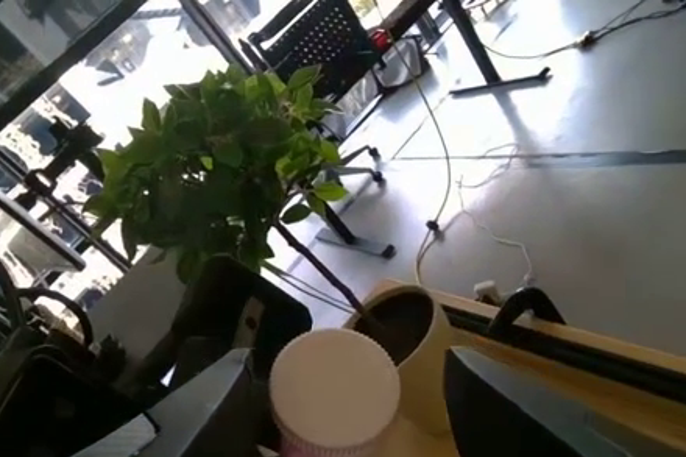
The camera sees the white cap @ (x=335, y=379) at a depth of 9.9 centimeters.
Measured left/right from the fingertips, the white cap @ (x=335, y=379) sits 0.5 centimeters to the left.
